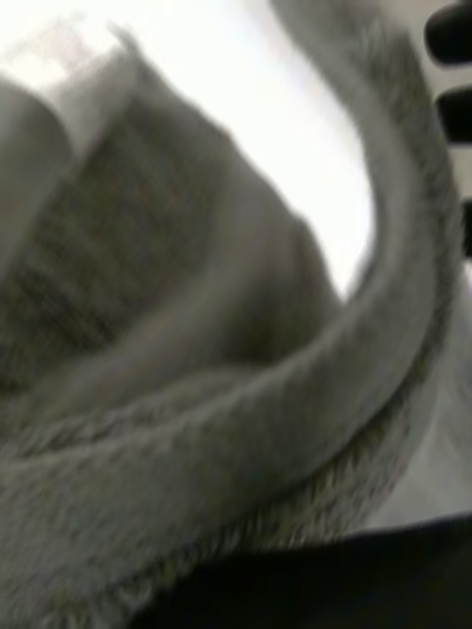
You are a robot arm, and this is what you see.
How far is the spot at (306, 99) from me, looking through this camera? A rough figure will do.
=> 0.47 meters.
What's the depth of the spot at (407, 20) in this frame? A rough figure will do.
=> 0.56 meters.
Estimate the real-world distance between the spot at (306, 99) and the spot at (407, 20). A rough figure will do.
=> 0.16 meters.
